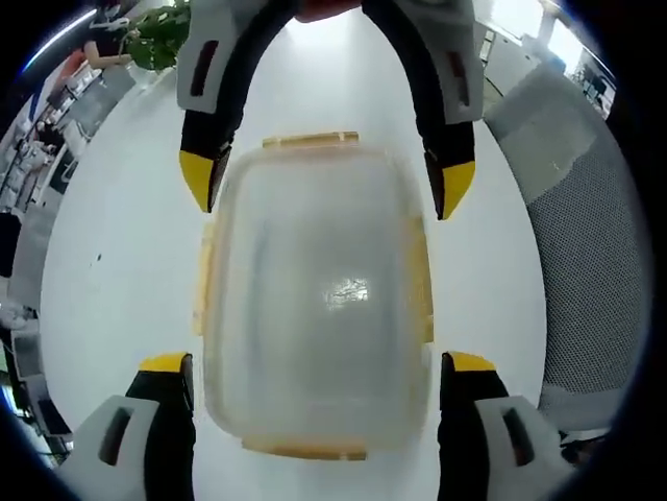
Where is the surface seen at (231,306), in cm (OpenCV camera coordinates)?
(-8.0, 4.5, 17.0)

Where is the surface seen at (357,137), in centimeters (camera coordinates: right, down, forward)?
(3.3, -12.3, 21.1)

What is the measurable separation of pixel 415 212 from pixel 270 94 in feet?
0.86

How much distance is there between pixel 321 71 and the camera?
26.6 centimetres

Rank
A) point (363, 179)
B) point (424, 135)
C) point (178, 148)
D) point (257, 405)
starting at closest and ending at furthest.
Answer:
point (424, 135) → point (257, 405) → point (363, 179) → point (178, 148)

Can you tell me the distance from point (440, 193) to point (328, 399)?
0.526ft

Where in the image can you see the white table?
(114,261)

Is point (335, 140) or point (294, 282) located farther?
point (335, 140)

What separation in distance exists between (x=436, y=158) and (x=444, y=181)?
0.01 metres

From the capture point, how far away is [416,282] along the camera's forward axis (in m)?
0.16

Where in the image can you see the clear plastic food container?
(317, 302)

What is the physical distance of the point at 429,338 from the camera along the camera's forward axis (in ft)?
0.49

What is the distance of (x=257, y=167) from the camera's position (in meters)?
0.21

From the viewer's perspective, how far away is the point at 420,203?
183 mm

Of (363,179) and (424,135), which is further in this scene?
(363,179)

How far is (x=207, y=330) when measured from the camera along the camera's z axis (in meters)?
0.17

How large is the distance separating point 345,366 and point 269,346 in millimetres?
61

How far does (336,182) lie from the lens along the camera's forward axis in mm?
196

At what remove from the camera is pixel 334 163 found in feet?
0.67
